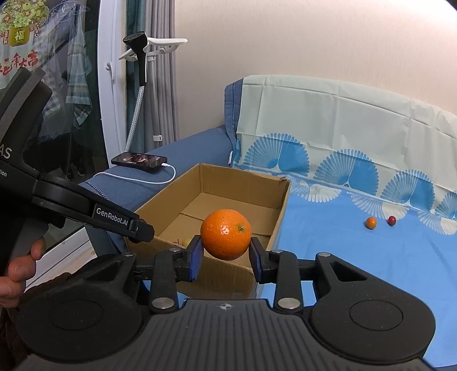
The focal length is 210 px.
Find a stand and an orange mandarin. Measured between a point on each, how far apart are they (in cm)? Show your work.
Stand: pixel (166, 42), depth ≈ 70.9 cm
Orange mandarin: pixel (226, 235), depth ≈ 12.8 cm
Offset in the image plane ≈ 69.5 cm
Depth offset = 70.9 − 12.8 = 58.1 cm
Total distance = √(offset in the image plane² + depth offset²) = √(69.5² + 58.1²) = 90.6 cm
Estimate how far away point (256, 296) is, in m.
0.341
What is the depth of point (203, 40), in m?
0.959
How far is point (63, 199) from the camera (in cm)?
9.5
